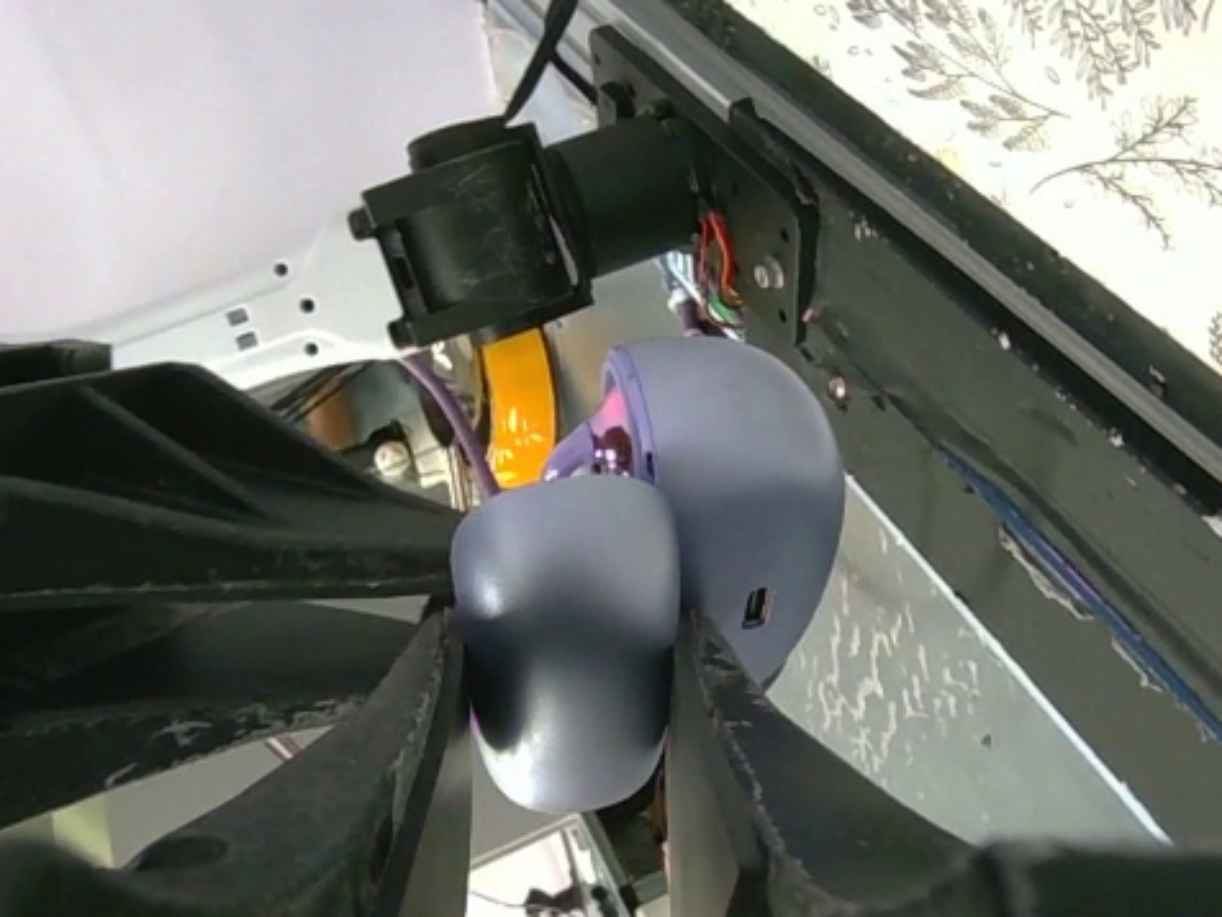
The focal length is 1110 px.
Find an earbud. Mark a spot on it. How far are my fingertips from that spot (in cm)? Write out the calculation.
Where the fingertips would meet: at (571, 627), depth ≈ 14.9 cm
Earbud: at (563, 543), depth ≈ 12.0 cm
Forward = object depth − fingertip depth = 12.0 − 14.9 = -2.9 cm
Right of the fingertips ≈ -0.1 cm
Down from the fingertips ≈ -1.3 cm
Distance = √(forward² + right² + down²) = √((-2.9)² + (-0.1)² + (-1.3)²) = 3.2 cm
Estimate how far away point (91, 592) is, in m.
0.16
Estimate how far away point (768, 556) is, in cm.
13.4
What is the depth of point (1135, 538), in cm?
32.2
